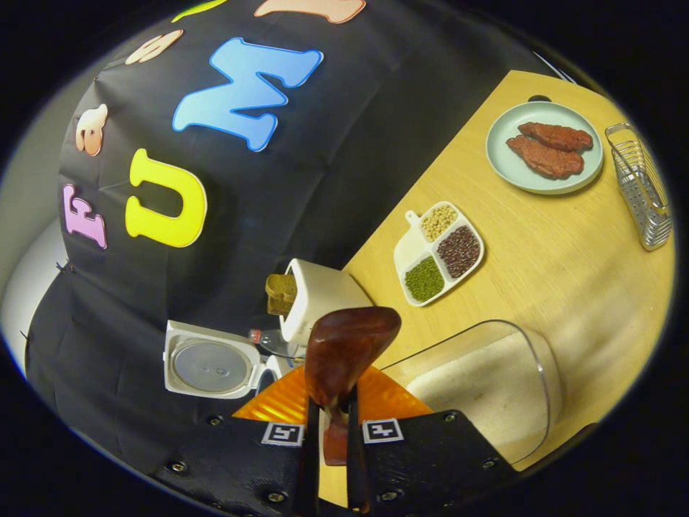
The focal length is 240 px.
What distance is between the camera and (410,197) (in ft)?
1.640

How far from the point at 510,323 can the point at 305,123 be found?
0.577m

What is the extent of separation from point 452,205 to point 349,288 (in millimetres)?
267

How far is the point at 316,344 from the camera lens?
0.242 feet

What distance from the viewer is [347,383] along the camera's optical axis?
0.277 feet

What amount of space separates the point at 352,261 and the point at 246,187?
36.3 cm

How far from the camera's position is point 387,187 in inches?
22.25

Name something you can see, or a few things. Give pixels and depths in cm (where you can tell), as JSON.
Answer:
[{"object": "dark wooden spoon", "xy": [347, 345], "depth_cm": 7.3}, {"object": "clear rice container", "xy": [486, 388]}, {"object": "wooden table", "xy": [558, 273]}, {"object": "chopstick holder", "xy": [641, 192]}]

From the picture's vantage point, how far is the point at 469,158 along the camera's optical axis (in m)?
0.362

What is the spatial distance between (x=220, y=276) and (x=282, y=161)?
459 millimetres

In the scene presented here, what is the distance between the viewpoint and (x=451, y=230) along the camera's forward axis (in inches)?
13.86

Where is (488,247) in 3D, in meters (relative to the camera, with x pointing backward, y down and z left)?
(-0.292, -0.019, -0.212)

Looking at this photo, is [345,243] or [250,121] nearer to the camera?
[250,121]

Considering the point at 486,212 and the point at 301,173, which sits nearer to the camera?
the point at 486,212

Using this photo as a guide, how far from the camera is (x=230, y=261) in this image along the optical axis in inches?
25.81

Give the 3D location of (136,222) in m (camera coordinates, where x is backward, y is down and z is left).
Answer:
(-0.504, -0.136, 0.658)

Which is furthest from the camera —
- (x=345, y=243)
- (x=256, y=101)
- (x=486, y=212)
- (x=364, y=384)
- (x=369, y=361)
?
(x=345, y=243)

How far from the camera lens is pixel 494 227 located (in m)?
0.290
